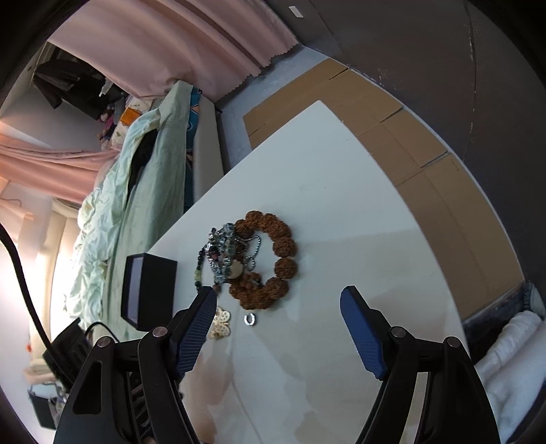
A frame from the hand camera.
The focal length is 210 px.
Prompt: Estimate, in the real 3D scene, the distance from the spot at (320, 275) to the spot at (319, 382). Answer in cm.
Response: 8.7 cm

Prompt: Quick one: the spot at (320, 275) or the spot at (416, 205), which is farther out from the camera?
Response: the spot at (416, 205)

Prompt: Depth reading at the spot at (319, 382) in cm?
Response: 13.1 cm

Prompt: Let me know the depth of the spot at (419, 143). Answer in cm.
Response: 51.0 cm

